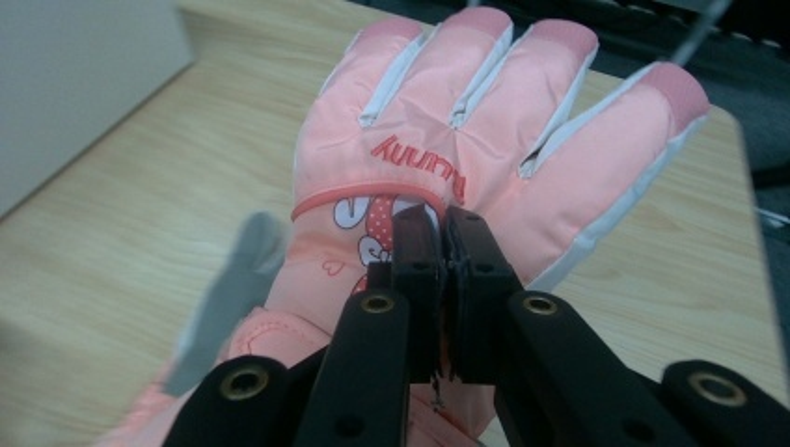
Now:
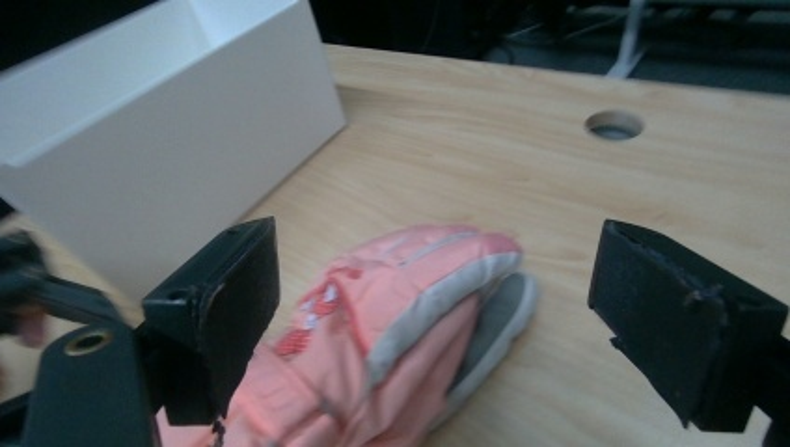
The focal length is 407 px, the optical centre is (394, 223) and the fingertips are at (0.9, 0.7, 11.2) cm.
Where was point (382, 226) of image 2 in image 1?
[249, 187]
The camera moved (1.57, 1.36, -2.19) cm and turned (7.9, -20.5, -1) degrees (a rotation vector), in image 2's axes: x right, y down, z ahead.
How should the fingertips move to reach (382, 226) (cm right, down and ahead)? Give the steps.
Same point in image 1: (249, 187)
Lens distortion: small
With the camera's turn undone = (249, 187) rotated by (-7.9, 20.5, 1) degrees = (401, 243)
Disparity in x = 401 - 382 = 19 px
Pixels from centre = 401 - 394 = 7 px
Depth = (focal length × move right - pixels from centre × move ahead) / disparity = (407 × 1.57 - 7 × (-2.19)) / 19 = (638.99 - (-15.33)) / 19 = 654.32 / 19 = 34.4 cm
Right of the camera = (x - centre x) × depth / focal length = (382 - 394) × 34.4 / 407 = -1.0 cm
Down from the camera = (y - centre y) × depth / focal length = (226 - 223) × 34.4 / 407 = 0.3 cm
From the fingertips = (right, down, depth) - fingertips = (-1.0, 0.3, 34.4) - (0.9, 0.7, 11.2) = (-1.9, -0.4, 23.2) cm
If I closed now, would that point be between the fingertips? no
